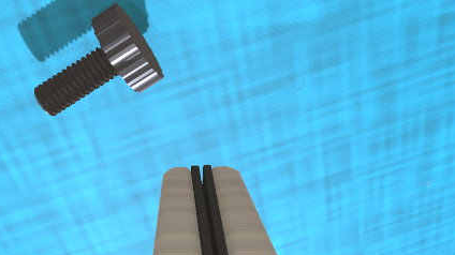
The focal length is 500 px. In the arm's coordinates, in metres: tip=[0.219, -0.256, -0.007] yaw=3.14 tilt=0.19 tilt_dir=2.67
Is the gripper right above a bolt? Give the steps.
Bolt: at (98, 68)
Spot straight below the gripper: (148, 40)
Offset right in the picture: about -0.016 m
Offset up in the picture: about 0.001 m
Picture right, in the arm's axes = (cos(yaw), sin(yaw)) = (cos(3.14), sin(3.14)) = (-1.000, 0.002)
Picture up, in the arm's axes = (-sin(yaw), cos(yaw)) = (-0.002, -1.000)
Move = offset right * picture right + offset up * picture up = -0.016 * (-1.000, 0.002) + 0.001 * (-0.002, -1.000) = (0.016, -0.001) m
Target = tip + move = (0.219, -0.256) + (0.016, -0.001) = (0.235, -0.257) m
Distance to move = sqrt(0.016^2 + (-0.001)^2) = 0.016 m
Lined up (within 0.02 m)? 0.016 < 0.02, so yes
